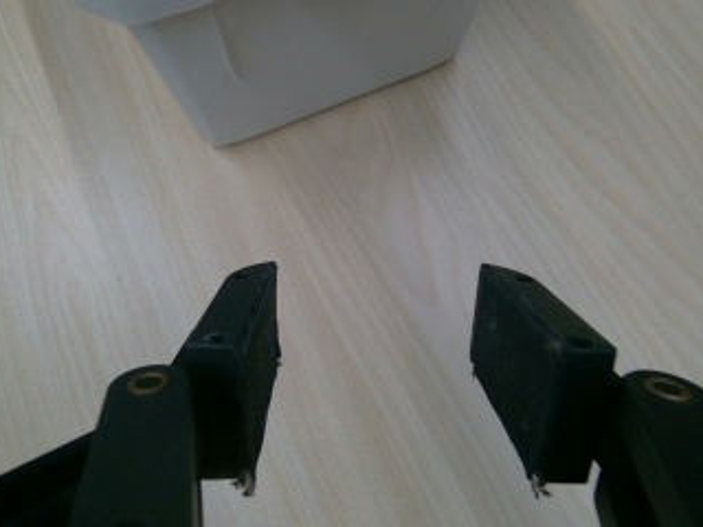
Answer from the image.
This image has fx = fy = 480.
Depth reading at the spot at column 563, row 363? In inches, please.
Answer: 2.8 inches
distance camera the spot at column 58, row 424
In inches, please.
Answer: 9.0 inches
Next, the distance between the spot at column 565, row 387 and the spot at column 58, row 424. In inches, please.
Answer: 9.6 inches
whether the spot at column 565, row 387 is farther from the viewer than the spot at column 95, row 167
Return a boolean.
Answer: false
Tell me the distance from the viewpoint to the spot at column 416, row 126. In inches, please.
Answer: 10.7 inches
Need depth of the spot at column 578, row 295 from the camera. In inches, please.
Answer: 10.0 inches
